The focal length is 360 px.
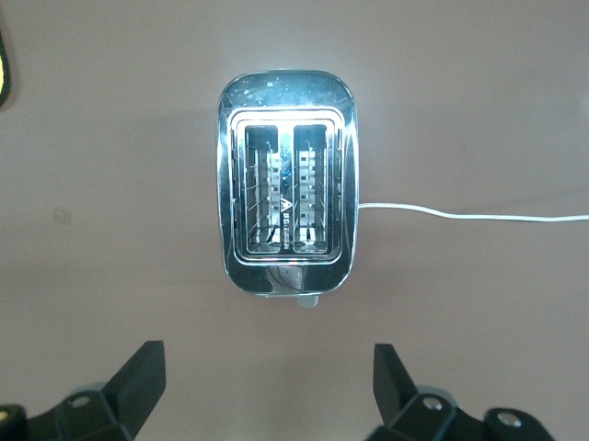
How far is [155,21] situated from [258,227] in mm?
361

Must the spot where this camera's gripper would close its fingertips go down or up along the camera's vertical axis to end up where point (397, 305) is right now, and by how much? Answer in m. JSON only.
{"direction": "down", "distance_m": 0.081}

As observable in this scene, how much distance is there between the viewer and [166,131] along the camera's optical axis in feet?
1.829

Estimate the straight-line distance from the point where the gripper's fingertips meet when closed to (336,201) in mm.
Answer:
252

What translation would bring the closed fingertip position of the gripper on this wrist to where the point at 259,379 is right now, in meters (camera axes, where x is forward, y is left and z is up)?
(0.460, 0.056, -0.219)

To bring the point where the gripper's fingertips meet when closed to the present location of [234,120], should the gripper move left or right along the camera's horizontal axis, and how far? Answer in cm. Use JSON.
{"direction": "left", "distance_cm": 5.6}

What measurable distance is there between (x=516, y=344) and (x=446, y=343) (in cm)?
12.0

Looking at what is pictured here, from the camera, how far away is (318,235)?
1.575 feet

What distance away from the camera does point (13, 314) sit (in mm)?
611

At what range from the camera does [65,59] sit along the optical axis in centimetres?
54.2

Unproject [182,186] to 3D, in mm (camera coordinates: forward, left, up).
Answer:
(571, 183, 58)

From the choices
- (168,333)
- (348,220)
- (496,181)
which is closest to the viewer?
(348,220)

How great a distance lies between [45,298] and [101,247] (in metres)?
0.139

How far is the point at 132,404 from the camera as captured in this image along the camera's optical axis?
12.1 centimetres

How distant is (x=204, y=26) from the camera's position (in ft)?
1.742

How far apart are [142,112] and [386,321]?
52.3cm

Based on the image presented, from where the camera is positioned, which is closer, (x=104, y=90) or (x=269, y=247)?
(x=269, y=247)

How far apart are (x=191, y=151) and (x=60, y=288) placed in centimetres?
33.1

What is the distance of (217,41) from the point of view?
21.04 inches

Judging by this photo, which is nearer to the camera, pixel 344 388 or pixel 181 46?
pixel 181 46

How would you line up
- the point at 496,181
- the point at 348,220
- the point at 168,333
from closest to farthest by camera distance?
the point at 348,220
the point at 496,181
the point at 168,333

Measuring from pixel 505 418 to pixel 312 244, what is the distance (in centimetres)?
33.2

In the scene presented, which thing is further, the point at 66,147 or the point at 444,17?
the point at 66,147

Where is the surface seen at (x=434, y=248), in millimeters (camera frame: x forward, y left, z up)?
(581, -225, -43)

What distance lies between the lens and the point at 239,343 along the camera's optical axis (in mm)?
613

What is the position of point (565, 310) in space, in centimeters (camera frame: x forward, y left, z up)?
(59.3, -45.2, -14.9)

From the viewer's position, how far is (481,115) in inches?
21.46
